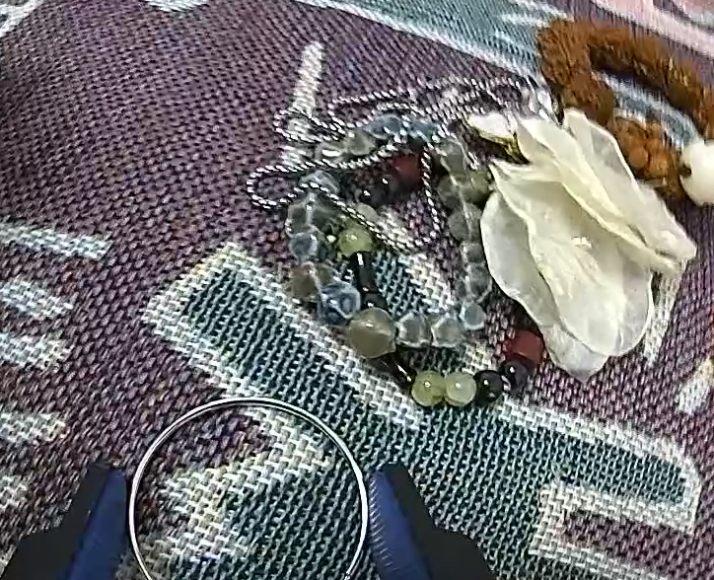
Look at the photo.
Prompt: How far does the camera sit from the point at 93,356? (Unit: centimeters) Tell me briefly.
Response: In camera coordinates, the point at 93,356 has a depth of 13.0 cm.

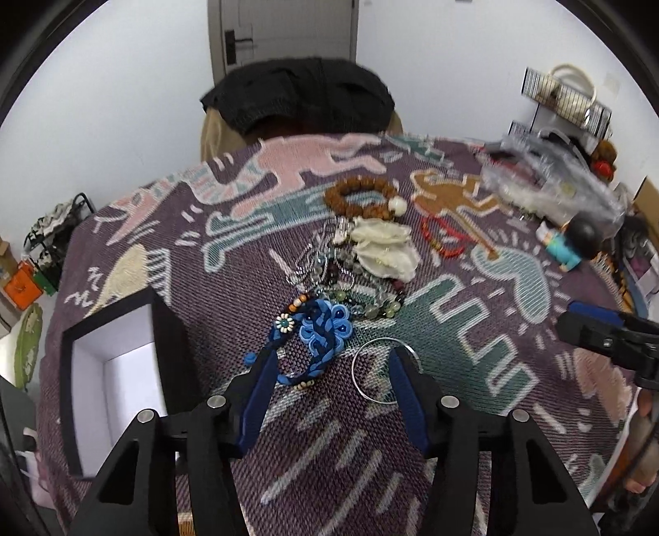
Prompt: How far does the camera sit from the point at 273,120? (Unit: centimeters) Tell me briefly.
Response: In camera coordinates, the point at 273,120 has a depth of 46.2 cm.

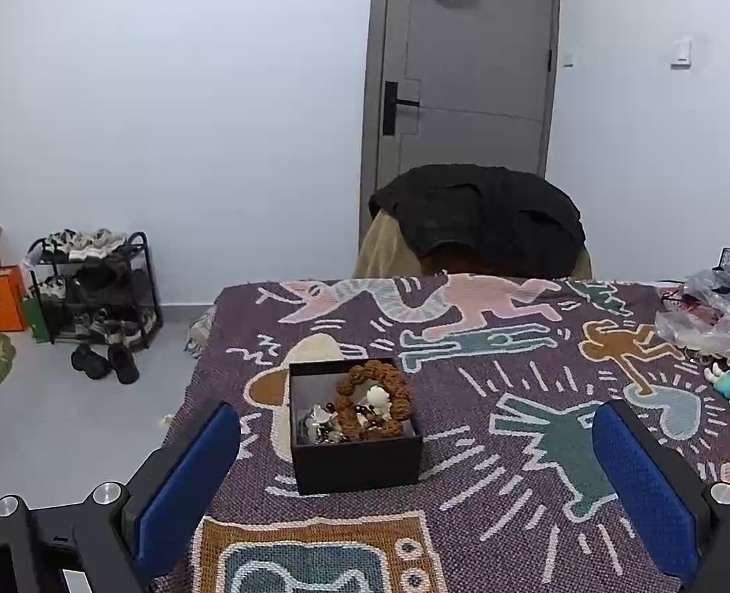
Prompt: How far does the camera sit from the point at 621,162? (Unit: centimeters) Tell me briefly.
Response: In camera coordinates, the point at 621,162 has a depth of 128.3 cm.

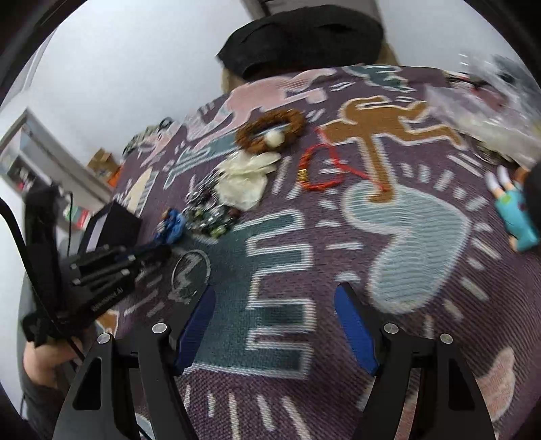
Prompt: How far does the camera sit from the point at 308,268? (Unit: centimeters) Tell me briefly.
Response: In camera coordinates, the point at 308,268 has a depth of 15.2 cm.

